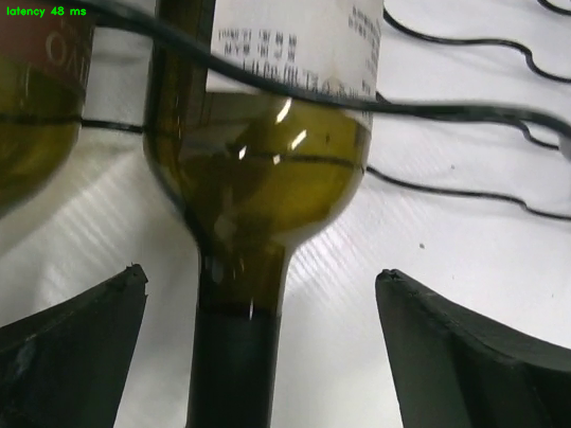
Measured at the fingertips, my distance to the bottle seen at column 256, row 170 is 2.1 in.
